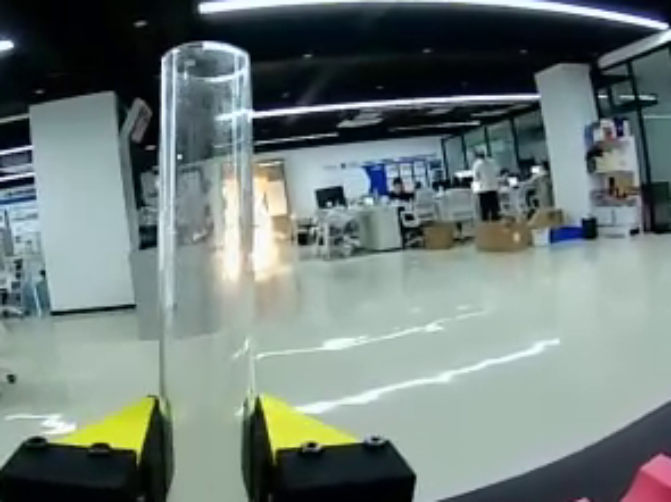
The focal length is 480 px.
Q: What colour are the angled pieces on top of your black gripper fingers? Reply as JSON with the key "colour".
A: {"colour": "yellow"}
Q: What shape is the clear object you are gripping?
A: It is a long, upright cylinder.
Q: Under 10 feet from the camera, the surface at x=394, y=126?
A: no
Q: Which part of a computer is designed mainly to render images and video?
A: The graphics processor (GPU)
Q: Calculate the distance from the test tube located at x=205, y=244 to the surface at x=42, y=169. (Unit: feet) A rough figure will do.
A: 17 feet
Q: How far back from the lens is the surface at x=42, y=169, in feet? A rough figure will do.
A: 14 feet
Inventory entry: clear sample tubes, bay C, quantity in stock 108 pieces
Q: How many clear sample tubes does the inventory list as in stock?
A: The inventory lists 108 pieces in stock.
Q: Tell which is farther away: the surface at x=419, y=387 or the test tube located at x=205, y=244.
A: the surface at x=419, y=387
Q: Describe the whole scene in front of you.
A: You are holding a clear tube upright in your gripper, in a large open office with a dark ceiling and long strip lights. The pale, shiny floor reflects the lights. In the background there are desks, chairs, cardboard boxes, a shelf and a couple of people.
